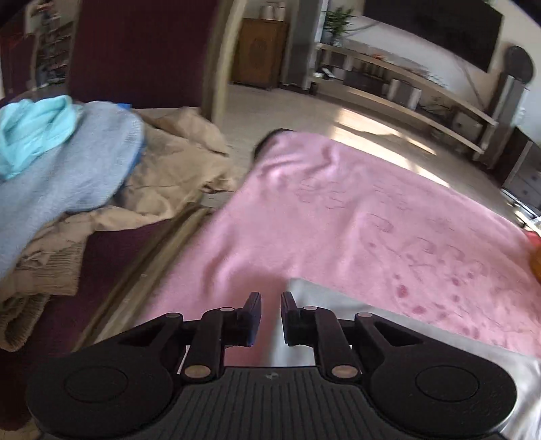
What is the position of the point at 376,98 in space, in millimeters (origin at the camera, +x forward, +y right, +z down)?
(1708, 848, -1151)

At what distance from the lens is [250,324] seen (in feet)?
0.325

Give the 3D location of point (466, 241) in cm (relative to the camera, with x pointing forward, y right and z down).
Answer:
(30.8, 30.2, 0.4)

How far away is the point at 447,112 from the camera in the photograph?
1.634 metres

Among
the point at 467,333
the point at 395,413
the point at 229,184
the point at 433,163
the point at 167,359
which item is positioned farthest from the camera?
the point at 433,163

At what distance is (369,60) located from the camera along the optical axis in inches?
59.66

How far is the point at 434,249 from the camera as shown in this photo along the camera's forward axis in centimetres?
28.2

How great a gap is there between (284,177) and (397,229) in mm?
162

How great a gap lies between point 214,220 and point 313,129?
1.358 metres

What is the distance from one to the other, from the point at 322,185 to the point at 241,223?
13.3 cm

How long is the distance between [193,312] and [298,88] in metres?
2.264

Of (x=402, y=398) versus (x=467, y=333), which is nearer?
(x=402, y=398)

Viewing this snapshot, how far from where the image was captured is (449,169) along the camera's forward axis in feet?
4.920

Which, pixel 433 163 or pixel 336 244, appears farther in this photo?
pixel 433 163

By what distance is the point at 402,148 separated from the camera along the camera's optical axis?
1510 millimetres

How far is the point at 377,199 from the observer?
0.331 meters

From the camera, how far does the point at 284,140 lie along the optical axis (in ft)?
1.302

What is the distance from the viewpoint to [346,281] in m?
0.228

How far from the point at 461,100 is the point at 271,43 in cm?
165.5

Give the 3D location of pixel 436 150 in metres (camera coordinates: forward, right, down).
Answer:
(1.711, 1.388, -0.751)

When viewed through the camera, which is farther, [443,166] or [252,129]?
[443,166]

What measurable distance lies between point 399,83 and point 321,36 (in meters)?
0.783

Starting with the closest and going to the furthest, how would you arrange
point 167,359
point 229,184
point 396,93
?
1. point 167,359
2. point 229,184
3. point 396,93
